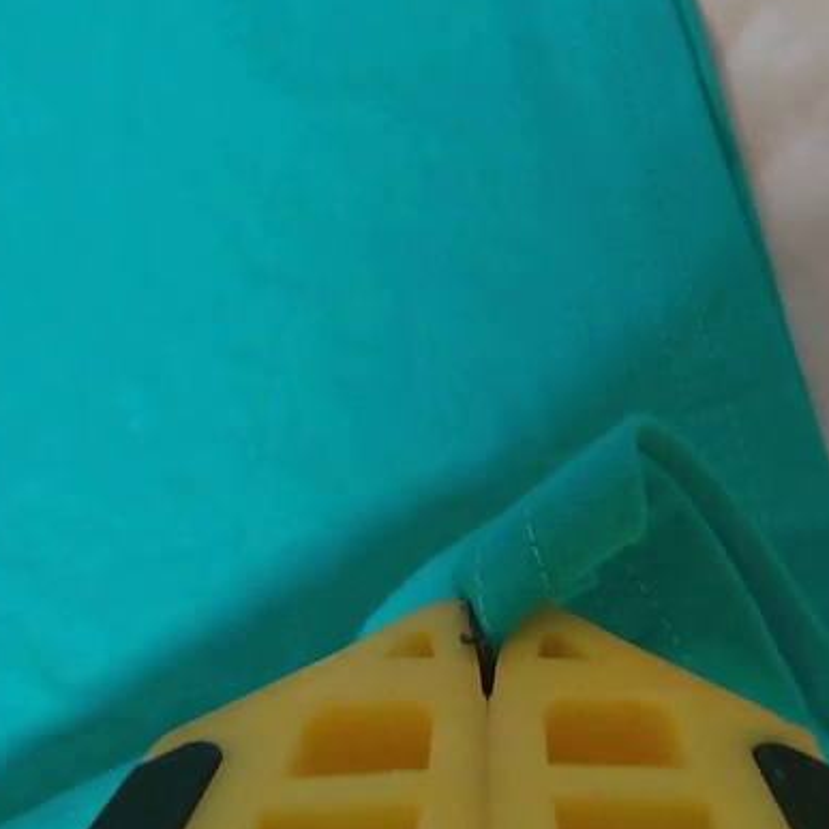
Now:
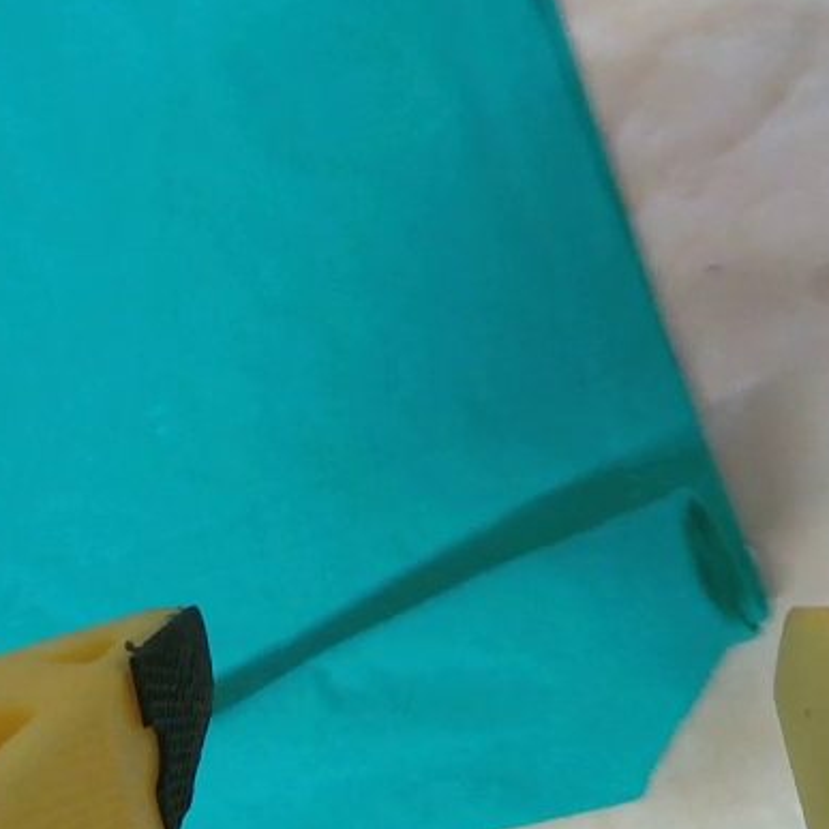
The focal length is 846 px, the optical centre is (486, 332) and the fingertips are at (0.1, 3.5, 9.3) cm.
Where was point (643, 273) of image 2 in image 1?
[767, 260]
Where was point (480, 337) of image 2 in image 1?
[528, 335]
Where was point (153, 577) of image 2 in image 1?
[133, 598]
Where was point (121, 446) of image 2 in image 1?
[91, 436]
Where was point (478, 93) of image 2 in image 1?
out of view
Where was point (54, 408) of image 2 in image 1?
[18, 380]
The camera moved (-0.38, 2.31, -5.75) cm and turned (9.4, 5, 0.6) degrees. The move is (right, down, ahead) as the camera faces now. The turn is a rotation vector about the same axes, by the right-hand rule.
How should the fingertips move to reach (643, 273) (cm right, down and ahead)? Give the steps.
Same point in image 1: (767, 260)
Lens distortion: small
Without the rotation = (767, 260) rotated by (-9.4, -5, -0.6) degrees = (687, 397)
Shift in y = 397 - 273 = 124 px
Pixels from centre = 397 - 332 = 65 px
Depth = (focal length · move down - pixels from centre · move ahead) / shift = (846 · 2.31 - 65 · (-5.75)) / 124 = (1954.26 - (-373.75)) / 124 = 2328.01 / 124 = 18.8 cm
Right of the camera = (x - centre x) · depth / focal length = (643 - 486) · 18.8 / 846 = 3.5 cm
Down from the camera = (y - centre y) · depth / focal length = (273 - 332) · 18.8 / 846 = -1.3 cm
From the fingertips = (right, down, depth) - fingertips = (3.5, -1.3, 18.8) - (0.1, 3.5, 9.3) = (3.4, -4.8, 9.5) cm
Between the fingers? no
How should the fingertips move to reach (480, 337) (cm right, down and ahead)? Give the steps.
Same point in image 1: (528, 335)
Lens distortion: small
Without the rotation = (528, 335) rotated by (-9.4, -5, -0.6) degrees = (455, 475)
Shift in y = 475 - 337 = 138 px
Pixels from centre = 475 - 332 = 143 px
Depth = (focal length · move down - pixels from centre · move ahead) / shift = (846 · 2.31 - 143 · (-5.75)) / 138 = (1954.26 - (-822.25)) / 138 = 2776.51 / 138 = 20.1 cm
Right of the camera = (x - centre x) · depth / focal length = (480 - 486) · 20.1 / 846 = -0.1 cm
Down from the camera = (y - centre y) · depth / focal length = (337 - 332) · 20.1 / 846 = 0.1 cm
From the fingertips = (right, down, depth) - fingertips = (-0.1, 0.1, 20.1) - (0.1, 3.5, 9.3) = (-0.2, -3.4, 10.8) cm
Between the fingers? no
